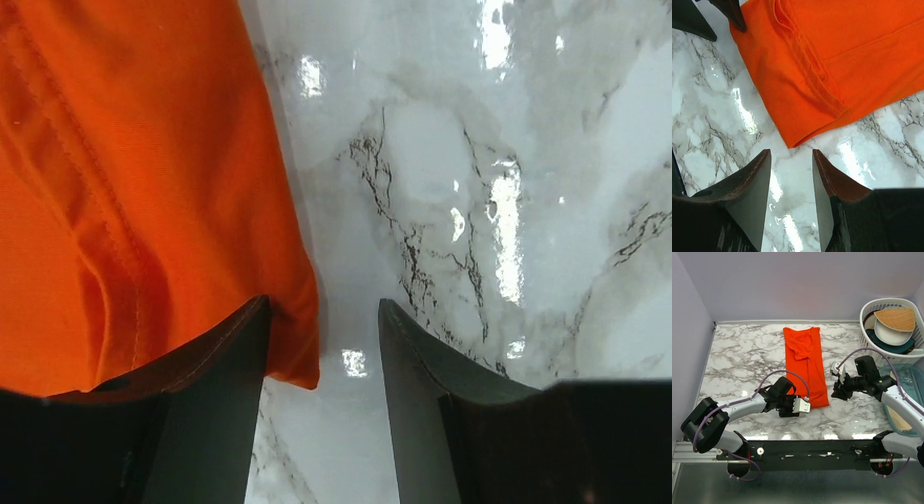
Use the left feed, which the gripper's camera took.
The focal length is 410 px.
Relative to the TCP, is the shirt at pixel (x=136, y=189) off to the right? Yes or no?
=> No
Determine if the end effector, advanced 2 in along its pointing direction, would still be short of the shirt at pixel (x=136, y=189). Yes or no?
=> No
